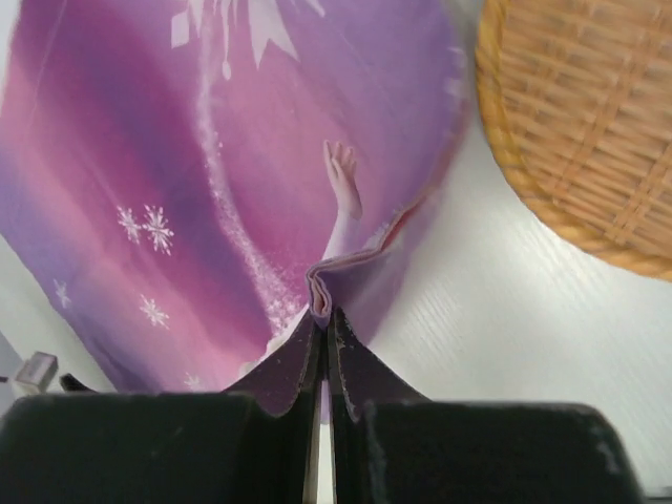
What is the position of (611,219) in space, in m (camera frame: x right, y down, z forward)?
(0.113, -0.015, 0.167)

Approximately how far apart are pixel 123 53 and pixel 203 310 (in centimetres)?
20.9

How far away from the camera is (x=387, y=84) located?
7.92 inches

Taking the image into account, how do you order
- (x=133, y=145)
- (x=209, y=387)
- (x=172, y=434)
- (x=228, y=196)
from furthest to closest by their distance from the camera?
1. (x=209, y=387)
2. (x=133, y=145)
3. (x=228, y=196)
4. (x=172, y=434)

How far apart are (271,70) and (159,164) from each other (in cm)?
13.4

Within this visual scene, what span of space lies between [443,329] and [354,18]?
0.18 m

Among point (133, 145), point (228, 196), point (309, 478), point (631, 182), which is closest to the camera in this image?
point (309, 478)

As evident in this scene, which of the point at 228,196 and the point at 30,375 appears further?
the point at 30,375

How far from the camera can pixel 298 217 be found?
0.26m

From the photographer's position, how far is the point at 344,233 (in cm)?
25.0

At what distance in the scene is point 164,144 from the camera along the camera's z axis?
298 millimetres

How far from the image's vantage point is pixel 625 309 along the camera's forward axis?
0.20 metres

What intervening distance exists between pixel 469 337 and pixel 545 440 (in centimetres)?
22.4

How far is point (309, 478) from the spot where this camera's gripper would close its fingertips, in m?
0.09

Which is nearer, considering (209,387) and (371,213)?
(371,213)

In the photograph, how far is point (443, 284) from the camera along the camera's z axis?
0.782 ft

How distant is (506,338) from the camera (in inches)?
9.15

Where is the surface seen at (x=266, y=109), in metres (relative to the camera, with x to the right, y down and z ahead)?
(-0.041, -0.085, 0.239)

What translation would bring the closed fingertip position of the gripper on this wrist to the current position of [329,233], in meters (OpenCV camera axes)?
(0.000, -0.034, 0.107)

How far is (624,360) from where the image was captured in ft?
0.67

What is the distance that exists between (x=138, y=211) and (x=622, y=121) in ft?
1.11

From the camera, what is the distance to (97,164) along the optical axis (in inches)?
13.66

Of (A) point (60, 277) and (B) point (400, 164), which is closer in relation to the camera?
(B) point (400, 164)

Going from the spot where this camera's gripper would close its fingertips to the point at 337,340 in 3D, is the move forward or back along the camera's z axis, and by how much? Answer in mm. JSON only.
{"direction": "back", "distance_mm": 43}

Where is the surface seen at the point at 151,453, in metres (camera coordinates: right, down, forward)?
(-0.014, 0.015, 0.031)

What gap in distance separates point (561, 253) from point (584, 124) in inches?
2.55

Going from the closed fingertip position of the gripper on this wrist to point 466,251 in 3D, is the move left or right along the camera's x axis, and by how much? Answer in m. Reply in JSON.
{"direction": "right", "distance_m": 0.075}
